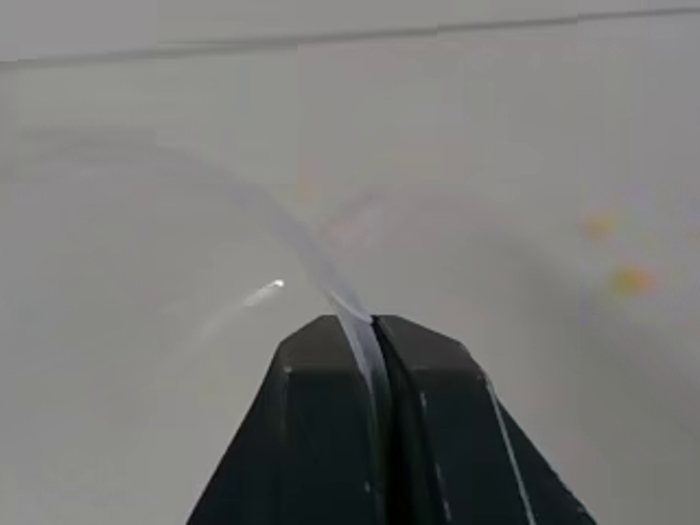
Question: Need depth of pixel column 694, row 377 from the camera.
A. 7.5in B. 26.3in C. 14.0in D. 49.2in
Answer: A.

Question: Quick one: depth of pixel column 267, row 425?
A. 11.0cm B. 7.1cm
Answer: B.

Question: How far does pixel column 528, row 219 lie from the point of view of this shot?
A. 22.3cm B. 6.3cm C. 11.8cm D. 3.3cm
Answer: A.

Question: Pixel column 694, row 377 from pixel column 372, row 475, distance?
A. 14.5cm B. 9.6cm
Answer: A.

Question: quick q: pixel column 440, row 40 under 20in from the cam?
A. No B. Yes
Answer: B.

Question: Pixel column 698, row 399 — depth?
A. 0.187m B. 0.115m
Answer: A.

